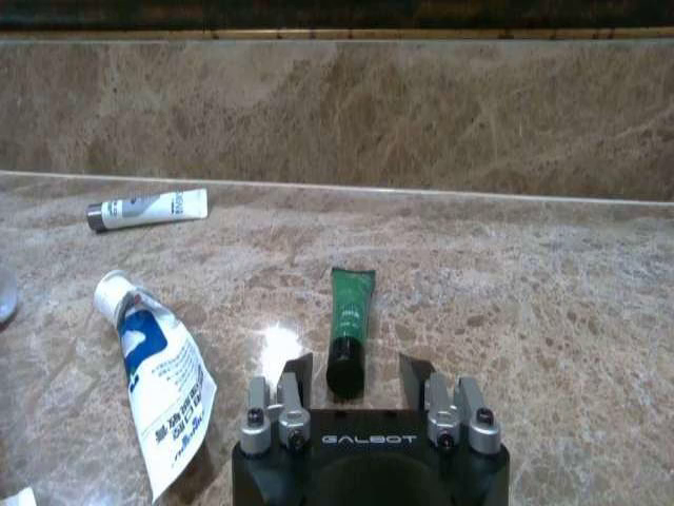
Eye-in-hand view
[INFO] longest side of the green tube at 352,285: 8.8 cm.
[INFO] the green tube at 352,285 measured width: 2.4 cm.
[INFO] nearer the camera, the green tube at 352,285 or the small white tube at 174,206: The green tube.
